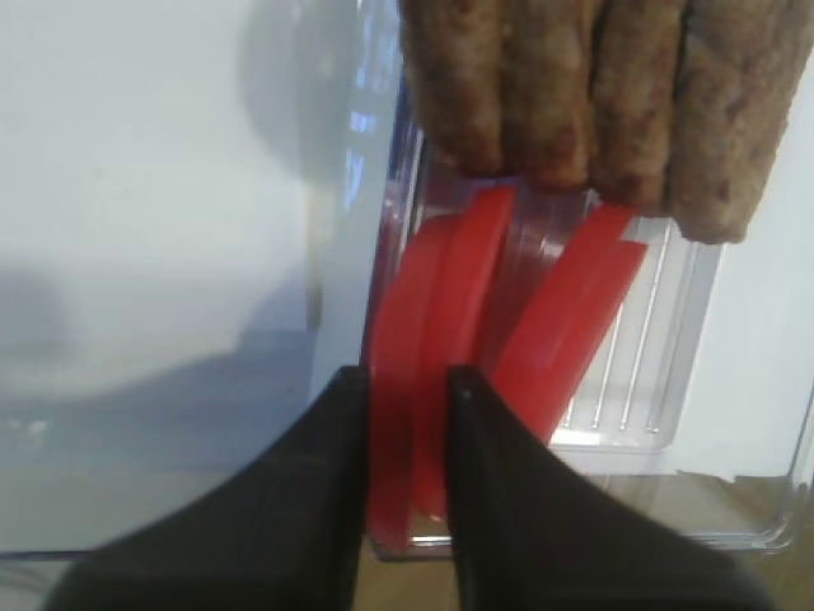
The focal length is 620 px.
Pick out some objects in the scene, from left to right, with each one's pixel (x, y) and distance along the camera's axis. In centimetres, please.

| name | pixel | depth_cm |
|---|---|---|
| red pepper strip | [401, 317] | 12.0 |
| red pepper strip | [452, 329] | 12.2 |
| brown sausage | [452, 49] | 10.5 |
| red pepper strip | [537, 336] | 13.0 |
| red pepper strip | [538, 393] | 12.8 |
| brown sausage | [547, 139] | 12.5 |
| brown sausage | [636, 55] | 12.4 |
| brown sausage | [744, 61] | 12.8 |

